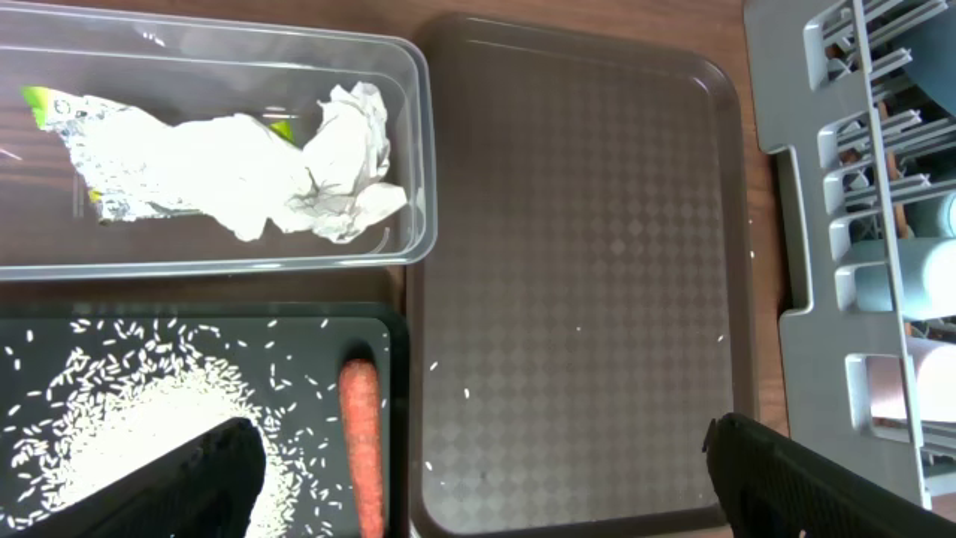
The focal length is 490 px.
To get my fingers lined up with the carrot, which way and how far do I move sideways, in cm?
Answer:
left 7.9 centimeters
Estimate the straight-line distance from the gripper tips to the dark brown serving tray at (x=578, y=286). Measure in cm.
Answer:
approx. 31.6 centimeters
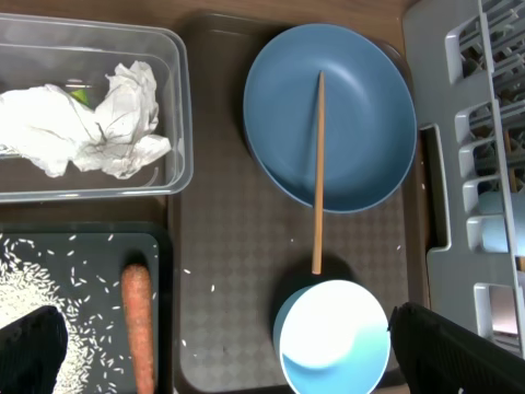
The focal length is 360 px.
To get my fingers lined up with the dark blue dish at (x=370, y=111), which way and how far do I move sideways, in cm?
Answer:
right 17.4 centimeters
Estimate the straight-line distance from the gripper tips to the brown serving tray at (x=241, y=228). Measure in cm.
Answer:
approx. 28.7 centimeters
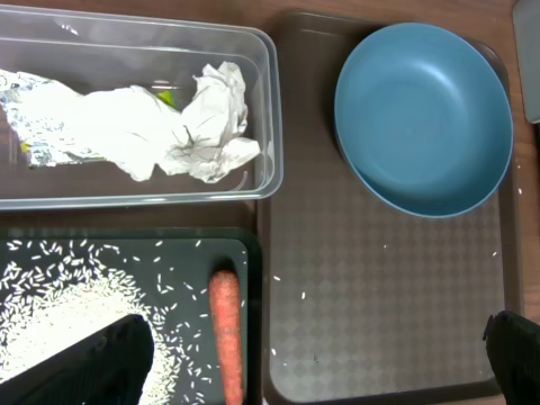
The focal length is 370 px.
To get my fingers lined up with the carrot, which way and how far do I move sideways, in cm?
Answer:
left 8.2 centimeters
